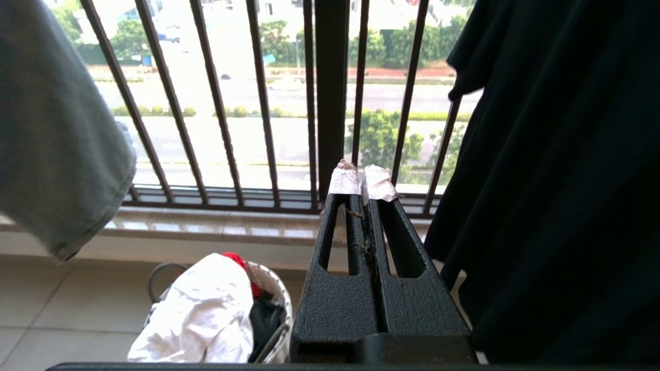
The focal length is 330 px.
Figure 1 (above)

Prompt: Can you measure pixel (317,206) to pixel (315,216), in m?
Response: 0.04 m.

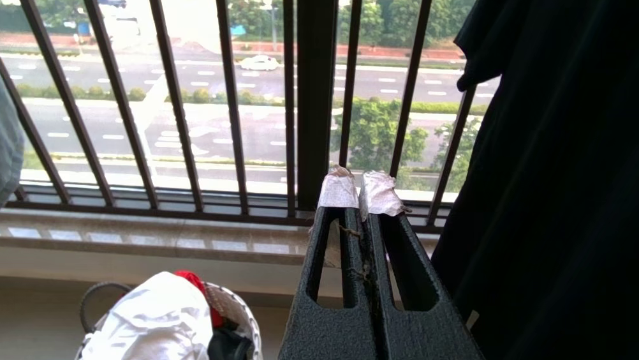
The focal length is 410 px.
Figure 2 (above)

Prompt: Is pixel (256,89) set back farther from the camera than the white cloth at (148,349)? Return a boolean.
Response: True

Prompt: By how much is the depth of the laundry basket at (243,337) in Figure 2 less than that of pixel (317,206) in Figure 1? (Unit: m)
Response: 0.45 m.

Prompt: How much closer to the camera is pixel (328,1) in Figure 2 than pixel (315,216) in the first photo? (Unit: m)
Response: 0.38 m.

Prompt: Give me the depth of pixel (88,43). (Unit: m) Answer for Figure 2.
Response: 1.03 m.

